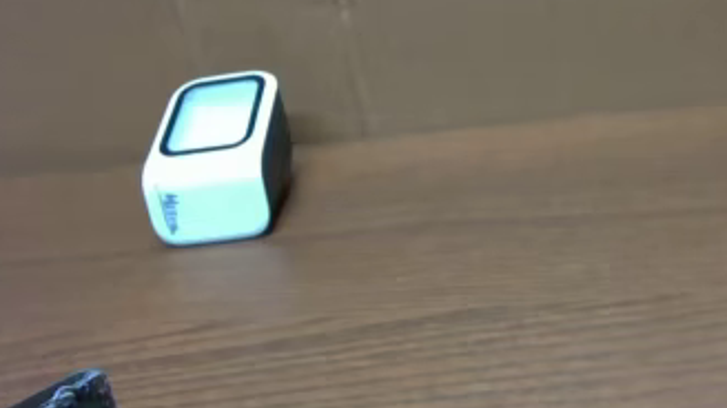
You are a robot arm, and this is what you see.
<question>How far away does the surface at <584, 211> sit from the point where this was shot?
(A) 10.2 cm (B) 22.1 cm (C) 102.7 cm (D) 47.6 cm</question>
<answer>D</answer>
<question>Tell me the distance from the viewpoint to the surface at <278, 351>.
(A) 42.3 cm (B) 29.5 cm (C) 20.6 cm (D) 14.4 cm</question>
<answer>A</answer>
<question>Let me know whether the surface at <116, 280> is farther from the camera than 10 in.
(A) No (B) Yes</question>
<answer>B</answer>
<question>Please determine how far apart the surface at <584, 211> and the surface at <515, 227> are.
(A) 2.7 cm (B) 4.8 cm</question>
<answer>B</answer>
